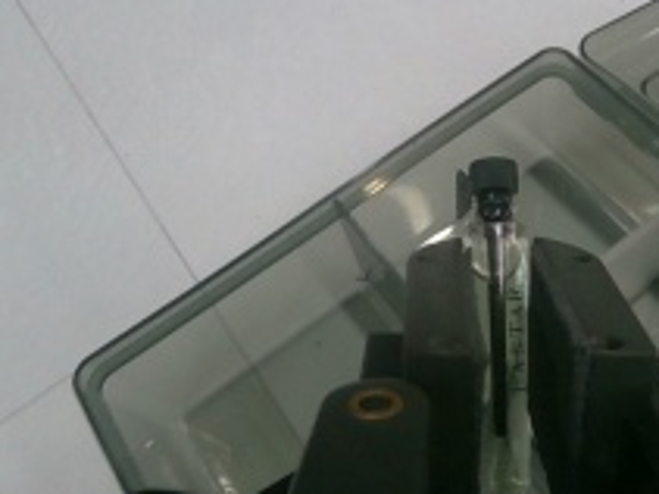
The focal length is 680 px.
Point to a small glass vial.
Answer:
(501,301)

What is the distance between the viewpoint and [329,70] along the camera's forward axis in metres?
0.222

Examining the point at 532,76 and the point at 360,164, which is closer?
the point at 532,76

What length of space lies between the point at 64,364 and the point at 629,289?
0.489 feet

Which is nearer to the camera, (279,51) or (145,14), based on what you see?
(279,51)

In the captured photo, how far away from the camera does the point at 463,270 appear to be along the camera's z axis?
0.091m

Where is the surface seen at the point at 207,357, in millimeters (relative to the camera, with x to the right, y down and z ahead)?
(-29, 27, 170)

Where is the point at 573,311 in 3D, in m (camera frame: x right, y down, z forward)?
(0.029, 0.008, 0.077)

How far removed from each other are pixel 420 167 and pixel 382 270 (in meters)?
0.030

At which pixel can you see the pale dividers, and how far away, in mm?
[648, 245], 135 mm

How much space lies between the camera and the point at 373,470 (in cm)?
6.0

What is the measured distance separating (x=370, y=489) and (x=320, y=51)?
0.620 feet

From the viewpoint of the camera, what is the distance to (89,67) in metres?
0.247

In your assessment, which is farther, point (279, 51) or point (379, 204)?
point (279, 51)

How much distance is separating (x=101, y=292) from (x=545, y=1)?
0.536ft

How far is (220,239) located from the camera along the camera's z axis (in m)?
0.202

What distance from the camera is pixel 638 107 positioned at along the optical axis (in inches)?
5.61

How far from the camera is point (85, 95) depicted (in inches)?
9.49

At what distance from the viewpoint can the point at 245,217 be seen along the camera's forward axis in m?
0.204
